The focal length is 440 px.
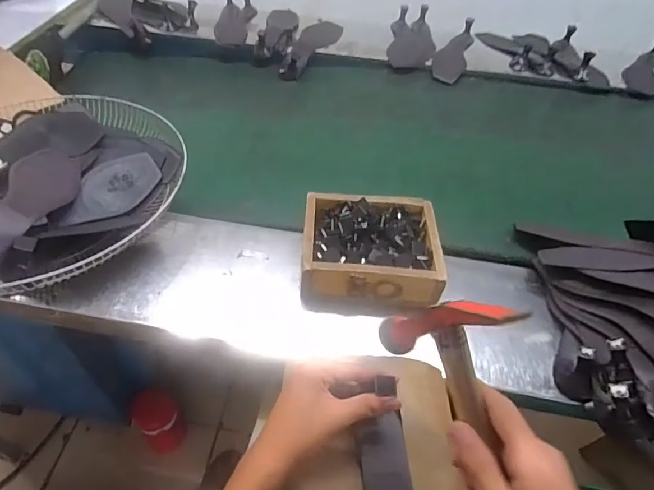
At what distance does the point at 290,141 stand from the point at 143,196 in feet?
1.025

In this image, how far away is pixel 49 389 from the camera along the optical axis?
1104mm

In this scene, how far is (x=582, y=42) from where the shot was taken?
6.292 ft

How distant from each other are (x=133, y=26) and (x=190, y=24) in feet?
0.445

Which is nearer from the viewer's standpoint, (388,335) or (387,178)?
(388,335)

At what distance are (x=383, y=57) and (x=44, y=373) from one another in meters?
1.163

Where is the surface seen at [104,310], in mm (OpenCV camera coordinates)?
(-289, 85, 547)

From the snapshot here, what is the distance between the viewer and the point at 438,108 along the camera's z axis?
0.995 metres

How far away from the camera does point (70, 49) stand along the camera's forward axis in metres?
1.030

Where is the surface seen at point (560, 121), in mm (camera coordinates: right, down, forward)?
(485, -258, 970)

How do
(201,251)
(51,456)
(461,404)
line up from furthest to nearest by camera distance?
(51,456) → (201,251) → (461,404)

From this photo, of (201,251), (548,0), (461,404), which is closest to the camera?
(461,404)

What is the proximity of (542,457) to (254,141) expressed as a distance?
686mm

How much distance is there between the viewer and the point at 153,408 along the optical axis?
1060 millimetres

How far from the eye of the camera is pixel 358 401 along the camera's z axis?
0.407 m

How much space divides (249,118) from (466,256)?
51.9cm

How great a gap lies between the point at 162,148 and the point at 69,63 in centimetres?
58.0

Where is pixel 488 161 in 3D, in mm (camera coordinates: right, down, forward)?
(281, -147, 802)

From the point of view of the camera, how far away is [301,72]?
102.2 cm

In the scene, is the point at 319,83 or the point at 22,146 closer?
the point at 22,146

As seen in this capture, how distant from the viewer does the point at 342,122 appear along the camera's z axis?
0.879 m

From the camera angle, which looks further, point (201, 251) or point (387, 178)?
point (387, 178)

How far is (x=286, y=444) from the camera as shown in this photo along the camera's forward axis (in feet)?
1.263
